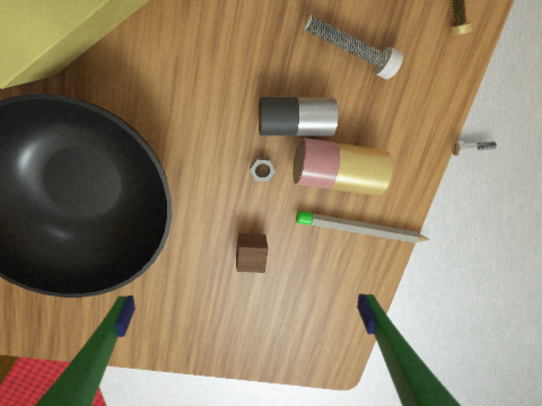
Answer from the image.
In this image, the depth of the cube at (251, 253) is roughly 11.3 inches.
In this image, the depth of the bolt at (353, 46) is roughly 9.6 inches.
In this image, the depth of the nut at (267, 174) is roughly 11.1 inches.
In this image, the depth of the bowl at (55, 195) is roughly 10.7 inches.
In this image, the depth of the battery at (297, 115) is roughly 9.7 inches.
In this image, the depth of the point at (234, 283) is roughly 12.8 inches.
The pencil at (359, 227) has a depth from the camera of 12.0 inches.
